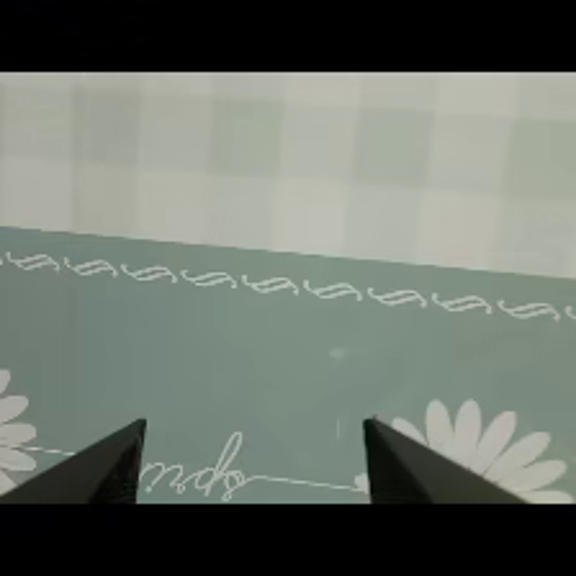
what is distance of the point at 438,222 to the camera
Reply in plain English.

The depth of the point at 438,222 is 32.2 cm.

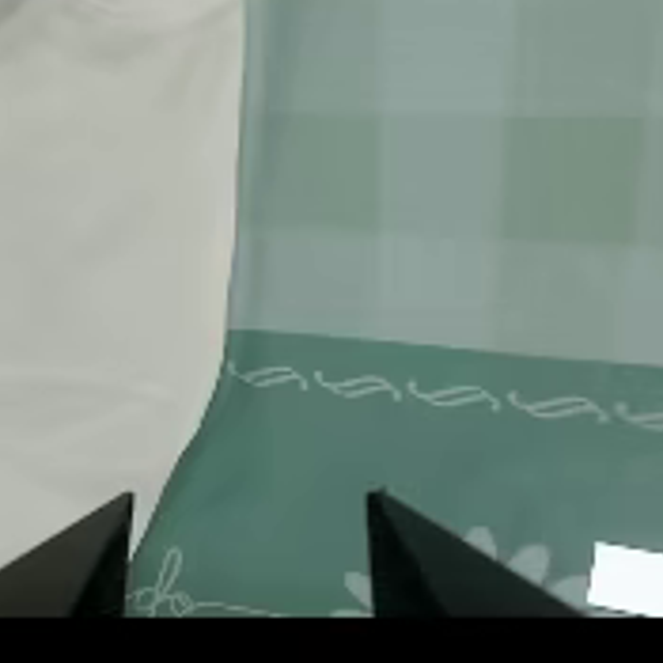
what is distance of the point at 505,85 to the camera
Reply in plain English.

The depth of the point at 505,85 is 28.4 cm.

